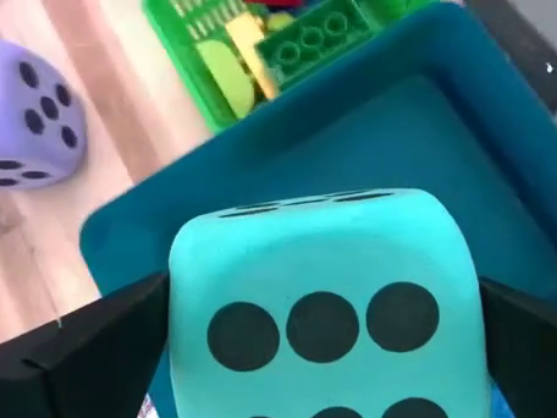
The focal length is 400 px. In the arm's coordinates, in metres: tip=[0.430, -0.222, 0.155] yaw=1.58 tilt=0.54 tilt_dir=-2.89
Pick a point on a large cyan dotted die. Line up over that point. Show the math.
Large cyan dotted die: pixel (327, 323)
Spot straight below the gripper: (321, 289)
Error right in the image ≈ 0.002 m
Error up in the image ≈ -0.007 m
Image right, in the arm's axes = (cos(yaw), sin(yaw)) = (cos(1.58), sin(1.58)) = (-0.009, 1.000)
Image up, in the arm's axes = (-sin(yaw), cos(yaw)) = (-1.000, -0.009)
Move = error right · image right + error up · image up = 0.002 · (-0.009, 1.000) + (-0.007) · (-1.000, -0.009) = (0.007, 0.002) m
Target = tip + move = (0.430, -0.222) + (0.007, 0.002) = (0.437, -0.220) m
Length of the move = √(0.007² + 0.002²) = 0.007 m
Lined up before moving (within 0.02 m)? 0.007 < 0.02, so yes
